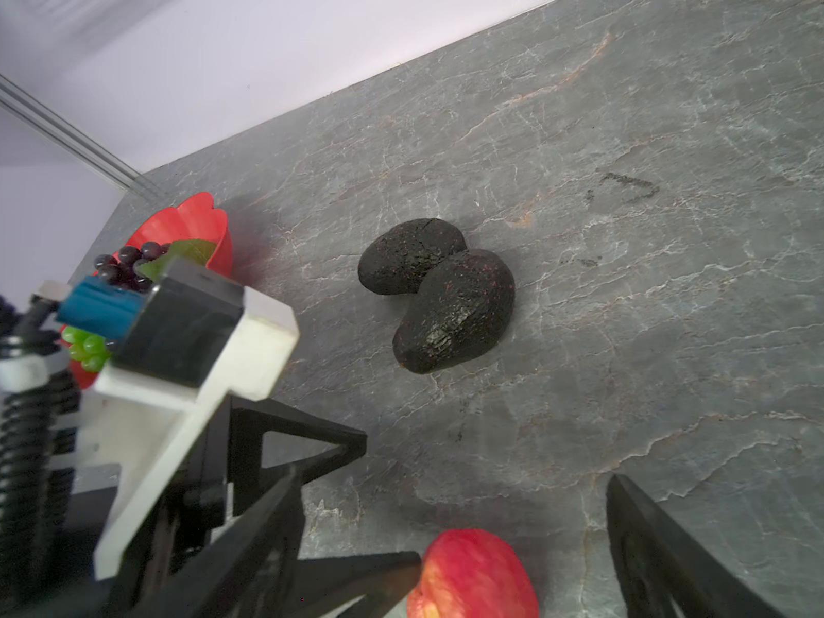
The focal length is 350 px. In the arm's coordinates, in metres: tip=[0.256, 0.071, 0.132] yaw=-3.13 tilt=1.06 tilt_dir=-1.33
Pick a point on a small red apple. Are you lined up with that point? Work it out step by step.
Small red apple: pixel (473, 576)
Spot straight below the gripper: (534, 507)
Gap right in the picture ≈ -0.019 m
Gap up in the picture ≈ -0.024 m
Picture right, in the arm's axes = (cos(yaw), sin(yaw)) = (cos(-3.13), sin(-3.13)) = (-1.000, -0.012)
Picture up, in the arm's axes = (-sin(yaw), cos(yaw)) = (0.012, -1.000)
Move = gap right × picture right + gap up × picture up = -0.019 × (-1.000, -0.012) + (-0.024) × (0.012, -1.000) = (0.019, 0.024) m
Target = tip + move = (0.256, 0.071) + (0.019, 0.024) = (0.275, 0.095) m
Distance to move = √(0.019² + 0.024²) = 0.031 m
Lined up (within 0.02 m)? 0.031 ≥ 0.02, so no
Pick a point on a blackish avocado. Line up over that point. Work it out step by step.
Blackish avocado: pixel (456, 318)
Spot straight below the gripper: (534, 507)
Gap right in the picture ≈ -0.024 m
Gap up in the picture ≈ 0.090 m
Picture right, in the arm's axes = (cos(yaw), sin(yaw)) = (cos(-3.13), sin(-3.13)) = (-1.000, -0.012)
Picture up, in the arm's axes = (-sin(yaw), cos(yaw)) = (0.012, -1.000)
Move = gap right × picture right + gap up × picture up = -0.024 × (-1.000, -0.012) + 0.090 × (0.012, -1.000) = (0.025, -0.090) m
Target = tip + move = (0.256, 0.071) + (0.025, -0.090) = (0.281, -0.019) m
Distance to move = √(0.025² + (-0.090)²) = 0.093 m
Lined up before the move (within 0.02 m)? 0.093 ≥ 0.02, so no
